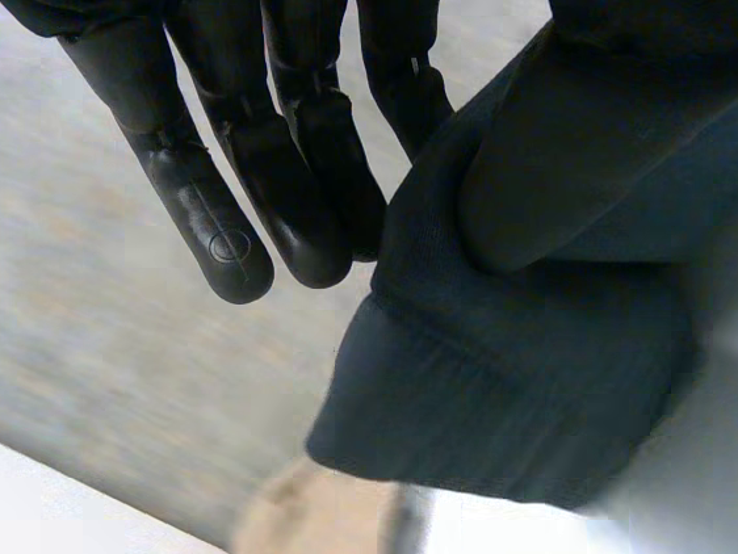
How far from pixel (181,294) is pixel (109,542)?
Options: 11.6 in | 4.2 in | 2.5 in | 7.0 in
11.6 in
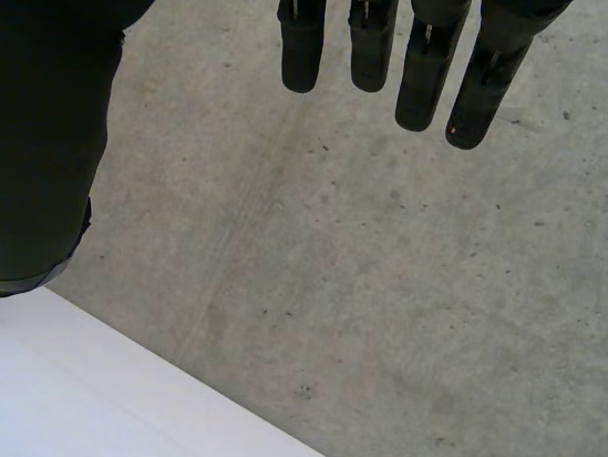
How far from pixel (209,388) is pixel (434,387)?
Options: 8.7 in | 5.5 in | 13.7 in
13.7 in
